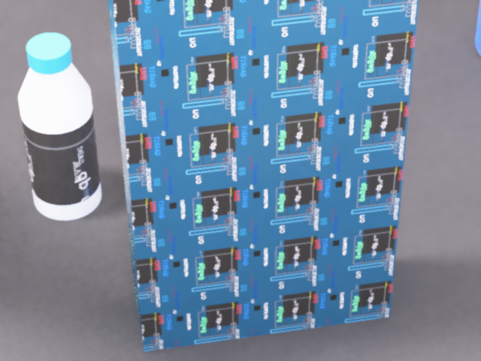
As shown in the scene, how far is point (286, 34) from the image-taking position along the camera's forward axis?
2.647 ft

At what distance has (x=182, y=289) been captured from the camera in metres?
0.93

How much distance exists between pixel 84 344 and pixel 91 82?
0.28 metres

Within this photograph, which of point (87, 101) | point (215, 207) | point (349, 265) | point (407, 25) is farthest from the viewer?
point (87, 101)

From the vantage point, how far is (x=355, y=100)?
0.85 metres

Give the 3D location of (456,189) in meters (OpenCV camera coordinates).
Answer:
(0.163, 0.007, 1.083)

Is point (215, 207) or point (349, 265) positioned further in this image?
point (349, 265)

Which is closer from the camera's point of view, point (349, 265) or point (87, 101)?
point (349, 265)

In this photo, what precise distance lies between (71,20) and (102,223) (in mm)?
254

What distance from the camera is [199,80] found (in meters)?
0.82

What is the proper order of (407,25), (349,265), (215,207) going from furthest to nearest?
(349,265) → (215,207) → (407,25)

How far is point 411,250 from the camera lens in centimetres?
103.7

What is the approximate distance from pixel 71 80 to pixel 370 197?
233 millimetres

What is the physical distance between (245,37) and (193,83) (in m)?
0.04

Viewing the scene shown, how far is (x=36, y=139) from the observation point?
39.92 inches

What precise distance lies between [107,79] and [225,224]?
0.32 meters

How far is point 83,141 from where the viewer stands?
102.2 centimetres

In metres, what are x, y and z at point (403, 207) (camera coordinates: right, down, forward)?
(0.122, 0.020, 1.070)

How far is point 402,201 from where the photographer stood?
1.07m

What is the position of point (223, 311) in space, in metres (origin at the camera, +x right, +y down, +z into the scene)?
(-0.011, 0.087, 0.956)

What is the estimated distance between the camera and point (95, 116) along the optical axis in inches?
45.28

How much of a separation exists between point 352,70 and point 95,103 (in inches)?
14.81
